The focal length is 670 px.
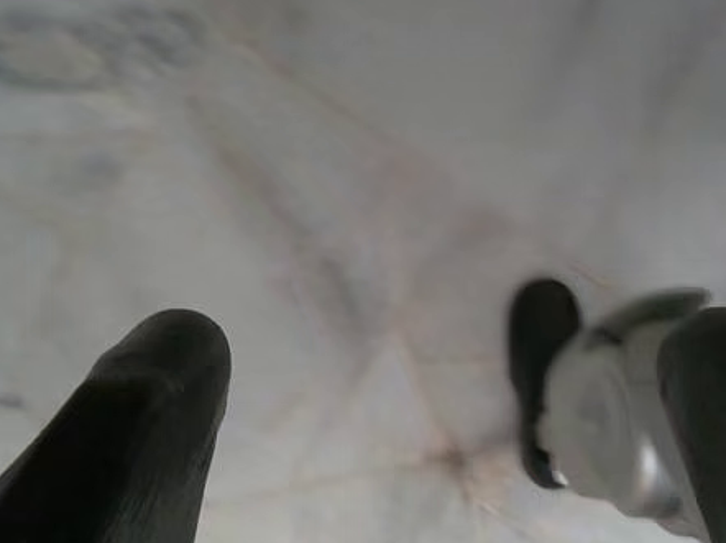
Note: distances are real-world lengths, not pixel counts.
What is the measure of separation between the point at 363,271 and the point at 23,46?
37.8cm

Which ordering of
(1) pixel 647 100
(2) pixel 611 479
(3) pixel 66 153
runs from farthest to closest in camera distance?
1. (3) pixel 66 153
2. (1) pixel 647 100
3. (2) pixel 611 479

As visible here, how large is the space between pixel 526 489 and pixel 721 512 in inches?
21.60

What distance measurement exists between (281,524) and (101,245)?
311 millimetres

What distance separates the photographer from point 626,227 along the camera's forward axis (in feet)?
1.917

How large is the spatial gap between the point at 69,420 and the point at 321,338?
549mm

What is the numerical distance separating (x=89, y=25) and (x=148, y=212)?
0.584ft

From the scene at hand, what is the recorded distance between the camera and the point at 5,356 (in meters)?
0.657

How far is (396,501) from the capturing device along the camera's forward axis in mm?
608

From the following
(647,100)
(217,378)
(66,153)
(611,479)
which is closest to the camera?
(217,378)

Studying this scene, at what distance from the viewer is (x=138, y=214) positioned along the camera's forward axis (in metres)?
0.635

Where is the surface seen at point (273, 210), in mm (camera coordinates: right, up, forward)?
(-80, 54, 619)

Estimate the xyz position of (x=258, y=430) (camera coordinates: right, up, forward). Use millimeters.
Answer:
(-97, -150, 626)

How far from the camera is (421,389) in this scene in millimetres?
605

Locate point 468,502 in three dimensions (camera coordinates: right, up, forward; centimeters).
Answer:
(9.7, -21.3, 59.9)

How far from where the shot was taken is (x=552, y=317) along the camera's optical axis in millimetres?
570

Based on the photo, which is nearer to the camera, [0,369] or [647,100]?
[647,100]

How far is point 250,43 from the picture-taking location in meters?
0.617

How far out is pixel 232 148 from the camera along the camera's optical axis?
62.1 centimetres

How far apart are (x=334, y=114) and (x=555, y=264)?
0.783 feet

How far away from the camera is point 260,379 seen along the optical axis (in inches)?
24.61

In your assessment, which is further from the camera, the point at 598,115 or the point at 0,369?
the point at 0,369

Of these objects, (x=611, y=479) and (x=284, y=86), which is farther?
(x=284, y=86)
